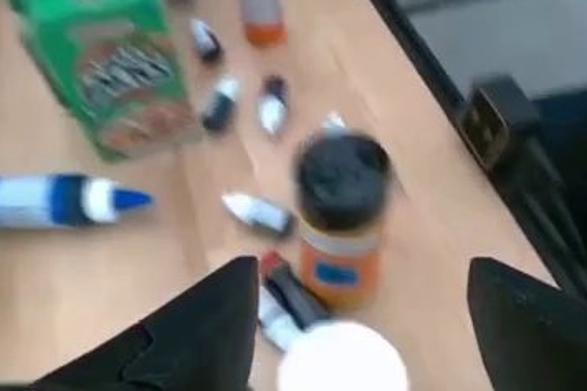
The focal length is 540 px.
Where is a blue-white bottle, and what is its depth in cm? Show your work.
Location: (28, 201)
Edge pixels: (54, 174), (55, 226)
Size in pixels = sqrt((55 - 54)**2 + (226 - 174)**2) = 52 px
True size ~ 3.3 cm
Distance = focal length * true size / size in pixels = 540 * 3.3 / 52 = 34.3 cm
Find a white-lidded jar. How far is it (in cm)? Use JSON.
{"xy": [341, 371], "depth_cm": 19.8}
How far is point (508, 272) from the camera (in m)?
0.094
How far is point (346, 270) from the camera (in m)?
0.278
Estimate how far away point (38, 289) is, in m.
0.334
